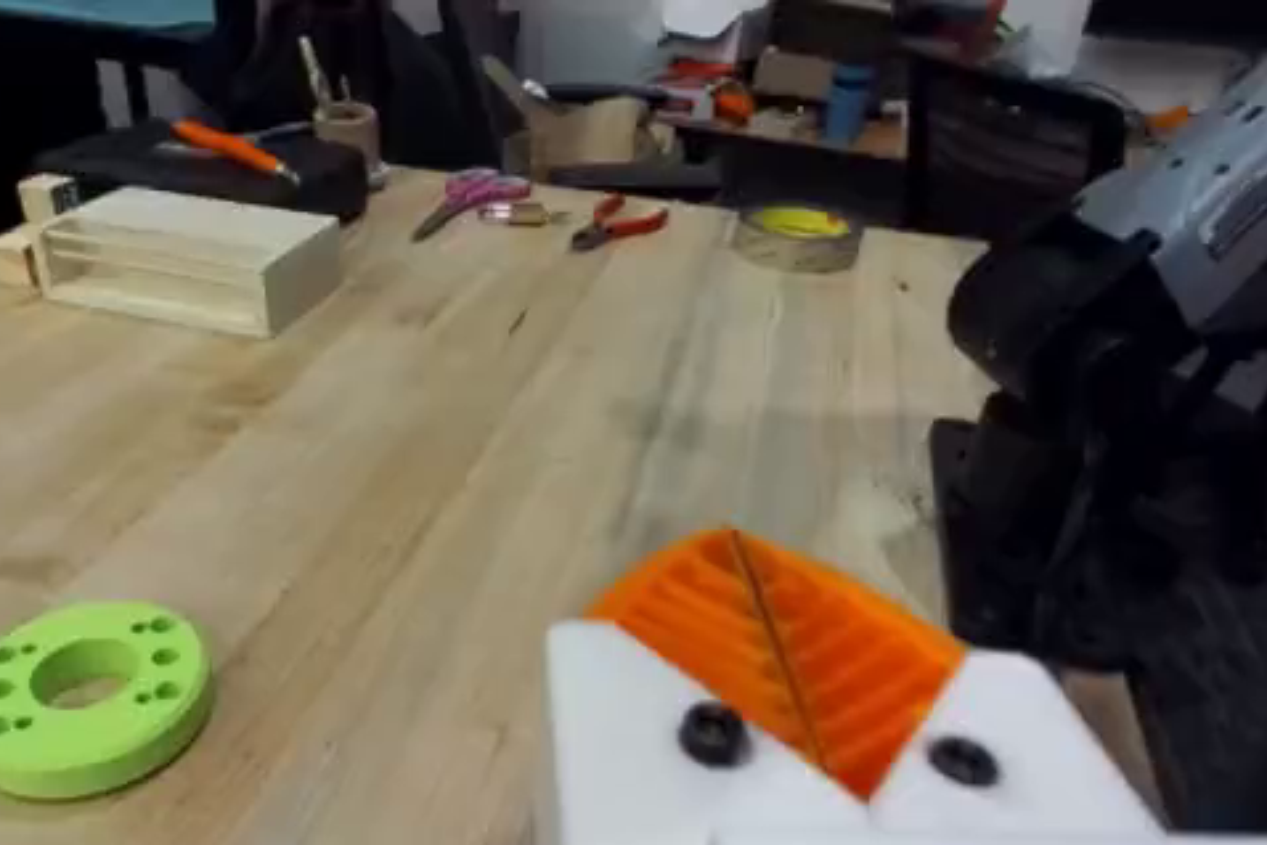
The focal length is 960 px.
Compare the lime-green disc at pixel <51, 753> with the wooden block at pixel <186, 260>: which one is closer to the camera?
The lime-green disc.
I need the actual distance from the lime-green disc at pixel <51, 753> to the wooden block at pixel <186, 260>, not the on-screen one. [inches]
16 in.
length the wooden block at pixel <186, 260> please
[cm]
21 cm.
